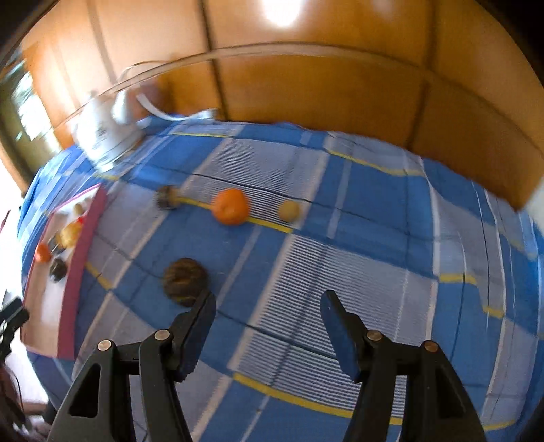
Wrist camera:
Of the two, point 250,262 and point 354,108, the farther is point 354,108.
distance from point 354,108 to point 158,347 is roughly 16 in
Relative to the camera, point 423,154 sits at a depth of 12 in.
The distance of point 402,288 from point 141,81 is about 27 in.
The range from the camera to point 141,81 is 14 in.
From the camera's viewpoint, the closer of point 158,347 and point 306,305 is point 158,347.
